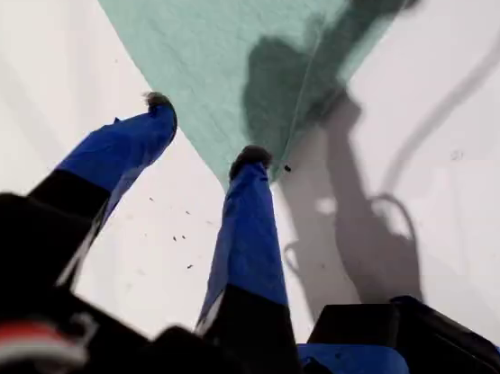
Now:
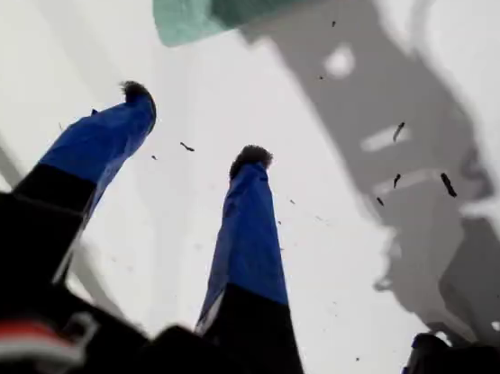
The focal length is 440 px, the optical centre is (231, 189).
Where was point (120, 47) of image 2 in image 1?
[48, 108]
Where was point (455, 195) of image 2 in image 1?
[290, 168]
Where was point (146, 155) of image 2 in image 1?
hidden
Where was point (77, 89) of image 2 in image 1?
[21, 150]
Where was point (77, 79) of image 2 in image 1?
[20, 142]
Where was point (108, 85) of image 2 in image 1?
[41, 141]
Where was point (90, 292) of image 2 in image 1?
hidden
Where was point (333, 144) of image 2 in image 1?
[199, 147]
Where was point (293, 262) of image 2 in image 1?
[196, 274]
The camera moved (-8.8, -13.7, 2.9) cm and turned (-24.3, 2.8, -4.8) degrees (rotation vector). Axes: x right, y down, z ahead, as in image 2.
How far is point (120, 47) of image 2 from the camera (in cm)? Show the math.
In image 1: (48, 108)
Lens distortion: small
Without the rotation = (48, 108) rotated by (24.3, -2.8, 4.8) degrees = (-2, -143)
Disparity in y = -143 - 47 = -190 px
Pixels from centre = -143 - 189 = -332 px
Depth = (focal length · move down - pixels from centre · move ahead) / disparity = (440 · (-13.7) - (-332) · 2.9) / (-190) = (-6028 - (-962.8)) / (-190) = -5065.2 / (-190) = 26.7 cm
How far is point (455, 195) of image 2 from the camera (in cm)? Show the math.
In image 1: (290, 168)
Lens distortion: small
Without the rotation = (290, 168) rotated by (24.3, -2.8, 4.8) degrees = (284, -30)
Disparity in y = -30 - 195 = -225 px
Pixels from centre = -30 - 189 = -219 px
Depth = (focal length · move down - pixels from centre · move ahead) / disparity = (440 · (-13.7) - (-219) · 2.9) / (-225) = (-6028 - (-635.1)) / (-225) = -5392.9 / (-225) = 24.0 cm
